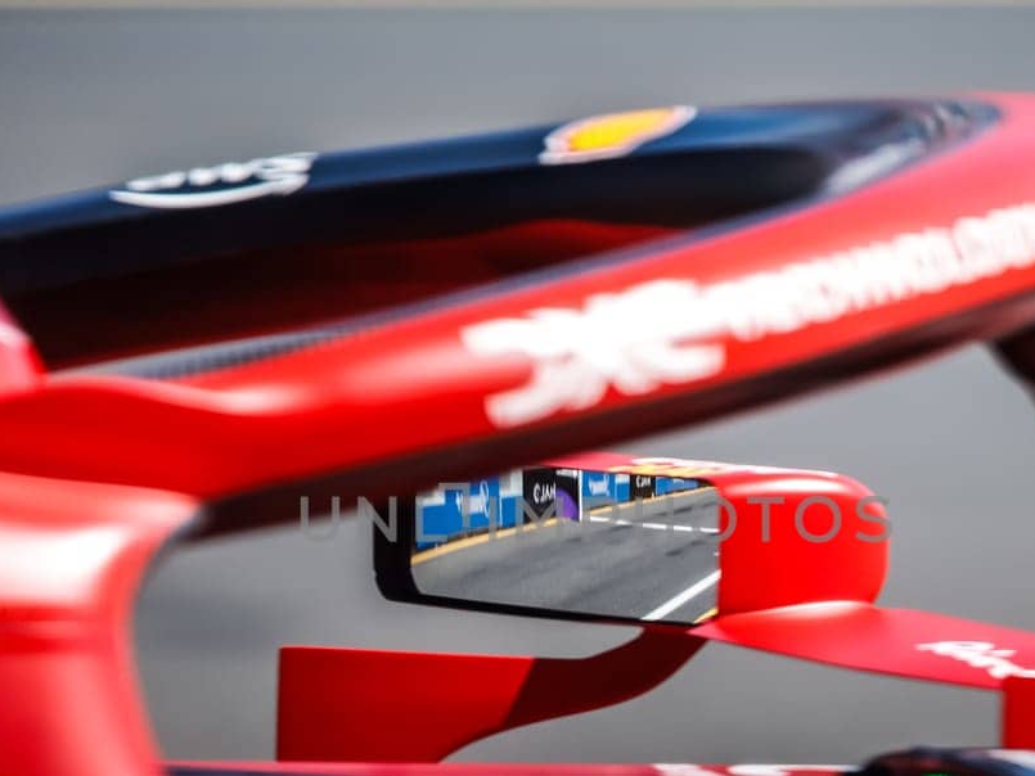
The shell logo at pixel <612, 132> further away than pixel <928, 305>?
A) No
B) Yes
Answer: B
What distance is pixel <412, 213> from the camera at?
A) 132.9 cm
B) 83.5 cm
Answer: A
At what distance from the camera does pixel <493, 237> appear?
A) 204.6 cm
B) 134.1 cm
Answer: B
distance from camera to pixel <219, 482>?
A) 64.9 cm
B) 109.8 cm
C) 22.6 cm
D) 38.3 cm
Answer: B
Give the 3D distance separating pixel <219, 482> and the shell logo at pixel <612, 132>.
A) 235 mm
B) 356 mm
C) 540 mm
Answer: B
